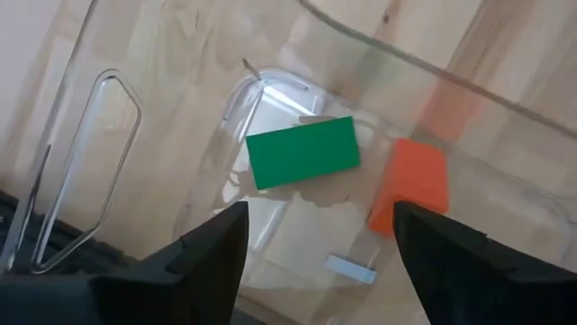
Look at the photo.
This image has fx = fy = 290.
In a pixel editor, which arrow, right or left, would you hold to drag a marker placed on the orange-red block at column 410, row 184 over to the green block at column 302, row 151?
Left.

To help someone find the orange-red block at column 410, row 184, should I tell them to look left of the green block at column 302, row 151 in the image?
No.

